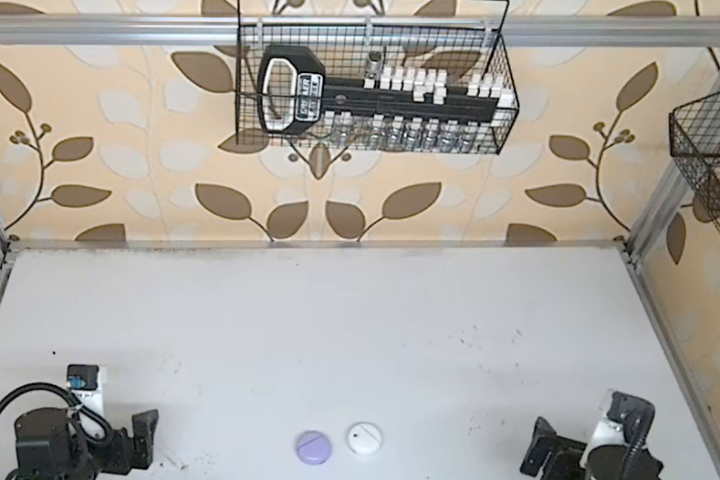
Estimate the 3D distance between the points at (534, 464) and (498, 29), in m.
0.574
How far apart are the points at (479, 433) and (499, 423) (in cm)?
3.4
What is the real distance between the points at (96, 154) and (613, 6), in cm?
80.1
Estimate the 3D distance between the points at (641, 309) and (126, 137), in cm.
90.4
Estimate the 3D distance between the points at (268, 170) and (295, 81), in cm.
30.8
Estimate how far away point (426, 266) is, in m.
1.205
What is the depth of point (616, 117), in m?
1.056
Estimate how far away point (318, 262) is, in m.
1.217
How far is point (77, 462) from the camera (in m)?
0.760
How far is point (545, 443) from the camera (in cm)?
75.6
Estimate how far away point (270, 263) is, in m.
1.217
